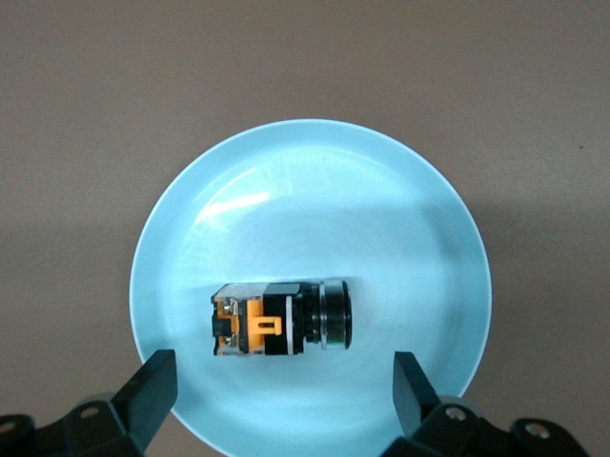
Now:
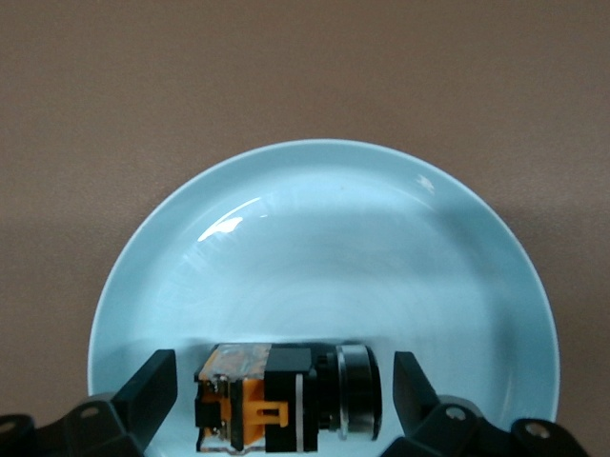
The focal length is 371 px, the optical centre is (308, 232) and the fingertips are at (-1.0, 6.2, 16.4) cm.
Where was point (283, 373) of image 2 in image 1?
[277, 295]
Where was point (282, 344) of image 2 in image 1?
[278, 282]
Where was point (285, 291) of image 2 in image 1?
[279, 241]
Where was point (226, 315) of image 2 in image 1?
[233, 261]
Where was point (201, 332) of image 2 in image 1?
[214, 275]
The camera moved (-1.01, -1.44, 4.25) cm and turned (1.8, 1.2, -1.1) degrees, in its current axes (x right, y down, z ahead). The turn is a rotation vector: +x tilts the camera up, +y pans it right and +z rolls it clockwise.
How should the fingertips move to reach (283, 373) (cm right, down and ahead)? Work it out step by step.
Same point in image 1: (277, 295)
Lens distortion: small
With the camera's turn undone = (277, 295) rotated by (-1.8, -1.2, 1.1) degrees = (268, 307)
Shift in y = 307 - 373 = -66 px
Pixels from centre = 307 - 232 = 75 px
Depth = (focal length * move down - pixels from centre * move ahead) / shift = (371 * (-1.44) - 75 * 4.25) / (-66) = (-534.24 - 318.75) / (-66) = -852.99 / (-66) = 12.9 cm
Right of the camera = (x - centre x) * depth / focal length = (283 - 308) * 12.9 / 371 = -0.9 cm
Down from the camera = (y - centre y) * depth / focal length = (373 - 232) * 12.9 / 371 = 4.9 cm
From the fingertips = (right, down, depth) - fingertips = (-0.9, 4.9, 12.9) - (-1.0, 6.2, 16.4) = (0.1, -1.3, -3.5) cm
Is that point where the fingertips would close? maybe
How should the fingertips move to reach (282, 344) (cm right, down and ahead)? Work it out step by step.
Same point in image 1: (278, 282)
Lens distortion: small
With the camera's turn undone = (278, 282) rotated by (-1.8, -1.2, 1.1) degrees = (269, 293)
Shift in y = 293 - 344 = -51 px
Pixels from centre = 293 - 232 = 61 px
Depth = (focal length * move down - pixels from centre * move ahead) / shift = (371 * (-1.44) - 61 * 4.25) / (-51) = (-534.24 - 259.25) / (-51) = -793.49 / (-51) = 15.6 cm
Right of the camera = (x - centre x) * depth / focal length = (282 - 308) * 15.6 / 371 = -1.1 cm
Down from the camera = (y - centre y) * depth / focal length = (344 - 232) * 15.6 / 371 = 4.7 cm
From the fingertips = (right, down, depth) - fingertips = (-1.1, 4.7, 15.6) - (-1.0, 6.2, 16.4) = (-0.1, -1.5, -0.8) cm
Is that point where the fingertips would close? maybe
